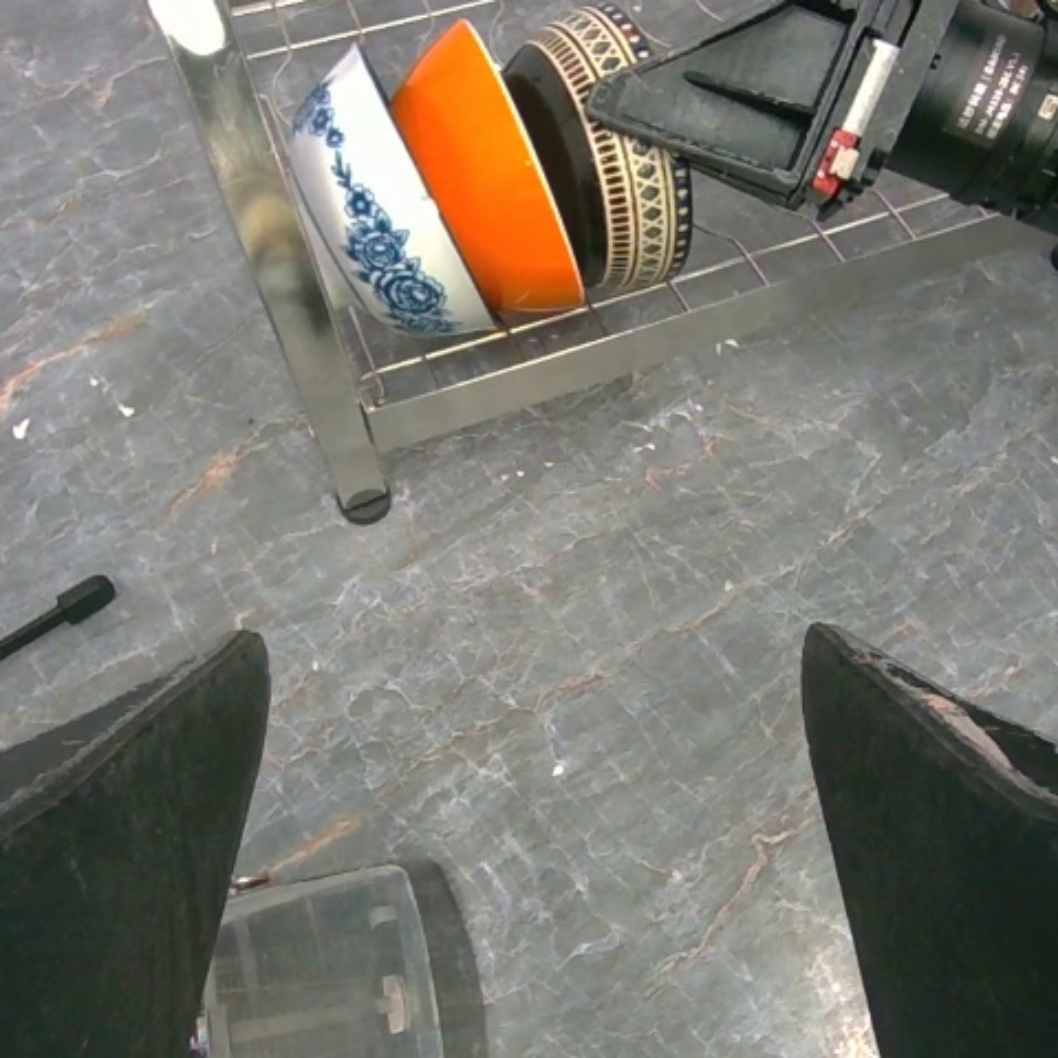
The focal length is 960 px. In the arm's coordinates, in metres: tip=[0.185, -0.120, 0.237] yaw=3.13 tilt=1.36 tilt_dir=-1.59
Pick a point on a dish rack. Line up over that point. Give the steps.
Dish rack: pixel (759, 258)
Spot straight below the gripper: (530, 864)
Gap right in the picture ≈ 0.117 m
Gap up in the picture ≈ 0.290 m
Picture right, in the arm's axes = (cos(yaw), sin(yaw)) = (cos(3.13), sin(3.13)) = (-1.000, 0.012)
Picture up, in the arm's axes = (-sin(yaw), cos(yaw)) = (-0.012, -1.000)
Move = gap right * picture right + gap up * picture up = 0.117 * (-1.000, 0.012) + 0.290 * (-0.012, -1.000) = (-0.120, -0.289) m
Target = tip + move = (0.185, -0.120) + (-0.120, -0.289) = (0.065, -0.409) m
Distance to move = sqrt((-0.120)^2 + (-0.289)^2) = 0.313 m
Already lined up (within 0.02 m)? 0.313 >= 0.02, so no
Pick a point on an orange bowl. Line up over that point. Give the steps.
Orange bowl: pixel (455, 111)
Spot straight below the gripper: (530, 864)
Gap right in the picture ≈ -0.026 m
Gap up in the picture ≈ 0.231 m
Picture right, in the arm's axes = (cos(yaw), sin(yaw)) = (cos(3.13), sin(3.13)) = (-1.000, 0.012)
Picture up, in the arm's axes = (-sin(yaw), cos(yaw)) = (-0.012, -1.000)
Move = gap right * picture right + gap up * picture up = -0.026 * (-1.000, 0.012) + 0.231 * (-0.012, -1.000) = (0.023, -0.231) m
Target = tip + move = (0.185, -0.120) + (0.023, -0.231) = (0.208, -0.351) m
Distance to move = sqrt(0.023^2 + (-0.231)^2) = 0.232 m
Already lined up (within 0.02 m)? 0.232 >= 0.02, so no
